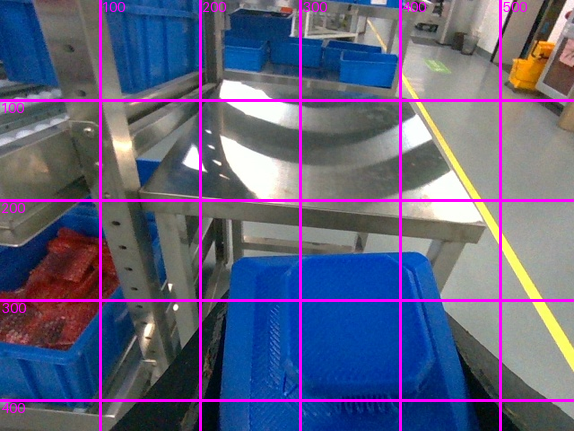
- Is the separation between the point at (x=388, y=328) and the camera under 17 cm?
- Yes
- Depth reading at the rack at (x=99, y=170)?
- 48.7 cm
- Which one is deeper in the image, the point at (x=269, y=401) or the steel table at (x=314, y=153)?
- The steel table at (x=314, y=153)
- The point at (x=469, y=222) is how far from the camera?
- 56.2 cm
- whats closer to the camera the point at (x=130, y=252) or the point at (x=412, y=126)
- The point at (x=130, y=252)
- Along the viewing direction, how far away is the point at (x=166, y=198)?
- 55.6 cm
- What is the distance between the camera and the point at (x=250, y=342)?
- 7.1 cm
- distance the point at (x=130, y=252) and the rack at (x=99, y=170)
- 15.3 cm
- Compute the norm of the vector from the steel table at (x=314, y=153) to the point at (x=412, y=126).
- 31.1 cm
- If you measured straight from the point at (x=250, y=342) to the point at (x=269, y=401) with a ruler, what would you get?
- 1.1 cm
